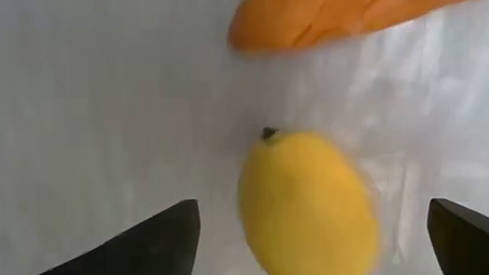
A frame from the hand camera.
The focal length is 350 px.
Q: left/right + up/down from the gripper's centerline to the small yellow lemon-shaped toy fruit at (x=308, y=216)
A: Left 1 mm, then down 6 mm.
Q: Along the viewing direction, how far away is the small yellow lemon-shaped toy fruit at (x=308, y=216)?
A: 121 mm.
